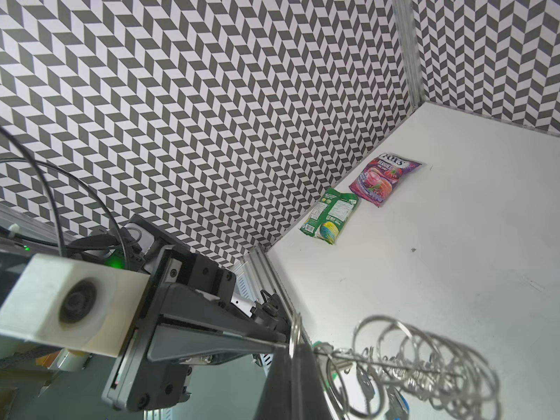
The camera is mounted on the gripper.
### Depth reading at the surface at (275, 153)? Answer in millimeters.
Approximately 667 mm

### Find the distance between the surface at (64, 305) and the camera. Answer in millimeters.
Approximately 104 mm

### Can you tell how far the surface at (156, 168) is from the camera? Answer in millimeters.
Approximately 557 mm

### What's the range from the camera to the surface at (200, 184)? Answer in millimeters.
Approximately 620 mm

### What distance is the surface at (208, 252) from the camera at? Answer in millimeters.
Approximately 737 mm

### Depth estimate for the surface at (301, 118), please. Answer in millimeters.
Approximately 647 mm

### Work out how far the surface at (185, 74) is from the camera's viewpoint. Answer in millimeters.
Approximately 492 mm

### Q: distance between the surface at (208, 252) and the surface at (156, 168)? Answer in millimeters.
Approximately 291 mm

